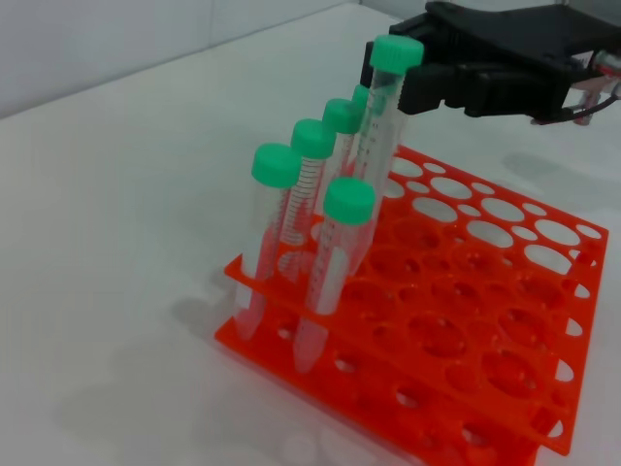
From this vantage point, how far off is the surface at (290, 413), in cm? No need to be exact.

Looks like 29cm.

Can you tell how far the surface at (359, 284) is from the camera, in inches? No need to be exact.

Roughly 12in from the viewpoint.

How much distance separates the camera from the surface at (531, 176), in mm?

Its depth is about 560mm.

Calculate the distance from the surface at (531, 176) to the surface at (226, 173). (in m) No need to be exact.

approx 0.29m

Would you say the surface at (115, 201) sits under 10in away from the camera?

No.

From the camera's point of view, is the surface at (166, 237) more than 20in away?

No.

